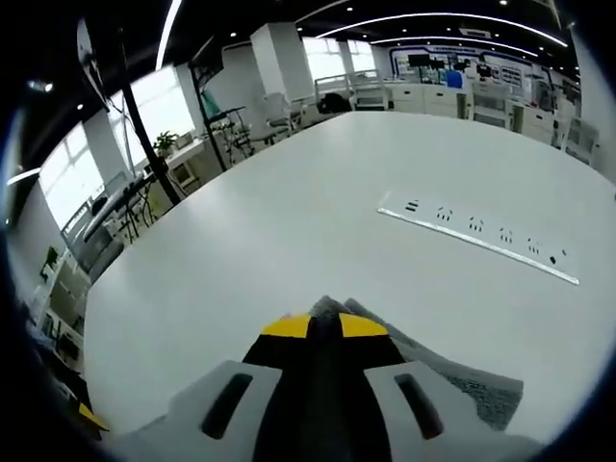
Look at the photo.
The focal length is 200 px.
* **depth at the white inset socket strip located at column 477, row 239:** 17.0 centimeters.
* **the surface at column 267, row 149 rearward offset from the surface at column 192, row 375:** 46.8 centimeters.
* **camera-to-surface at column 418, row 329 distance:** 12.6 centimeters.
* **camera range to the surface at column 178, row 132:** 322.2 centimeters.
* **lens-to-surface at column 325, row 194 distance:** 29.9 centimeters.
